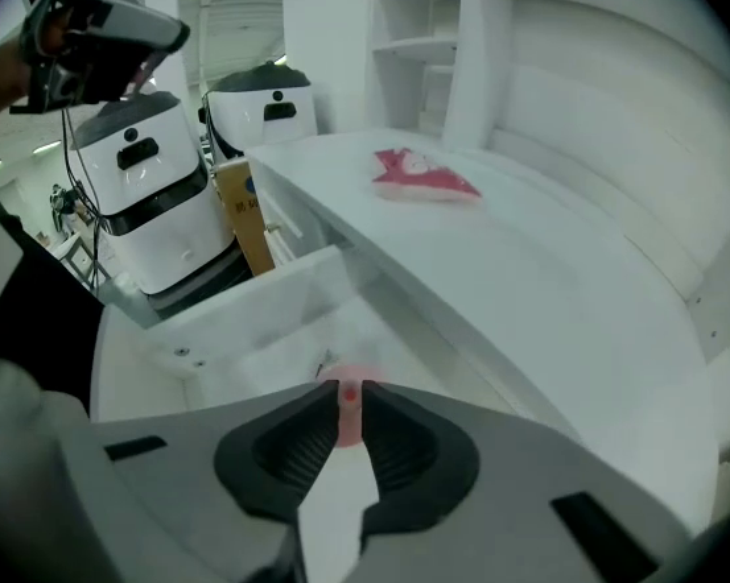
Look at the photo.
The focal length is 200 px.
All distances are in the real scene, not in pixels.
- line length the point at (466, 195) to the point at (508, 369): 153 millimetres
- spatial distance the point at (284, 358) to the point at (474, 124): 623 millimetres
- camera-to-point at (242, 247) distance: 770 millimetres
